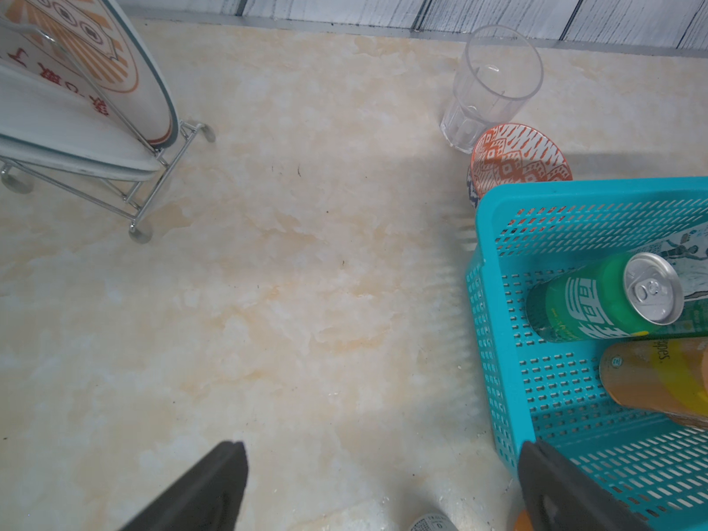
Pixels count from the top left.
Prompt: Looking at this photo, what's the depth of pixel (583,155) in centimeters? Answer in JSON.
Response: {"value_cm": 38.1}

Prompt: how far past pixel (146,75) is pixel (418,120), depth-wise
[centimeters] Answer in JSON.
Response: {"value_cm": 16.4}

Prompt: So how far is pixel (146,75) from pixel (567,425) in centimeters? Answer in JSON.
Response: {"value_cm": 45.1}

